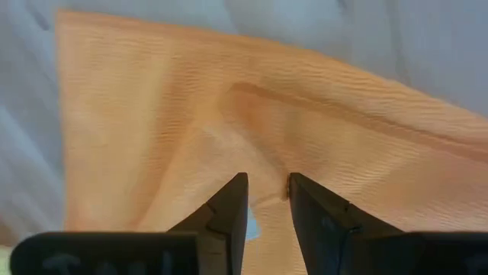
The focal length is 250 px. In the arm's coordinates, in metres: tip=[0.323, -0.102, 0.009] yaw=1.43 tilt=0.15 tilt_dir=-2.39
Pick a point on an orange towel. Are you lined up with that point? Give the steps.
Orange towel: pixel (266, 165)
Where the gripper would land: (269, 167)
Error right in the picture ≈ -0.002 m
Error up in the picture ≈ 0.002 m
Picture right, in the arm's axes = (cos(yaw), sin(yaw)) = (cos(1.43), sin(1.43)) = (0.140, 0.990)
Picture up, in the arm's axes = (-sin(yaw), cos(yaw)) = (-0.990, 0.140)
Move = error right × picture right + error up × picture up = -0.002 × (0.140, 0.990) + 0.002 × (-0.990, 0.140) = (-0.002, -0.002) m
Goal = tip + move = (0.323, -0.102) + (-0.002, -0.002) = (0.321, -0.104) m
Length of the move = √((-0.002)² + (-0.002)²) = 0.003 m
Lined up (within 0.02 m)? 0.003 < 0.02, so yes
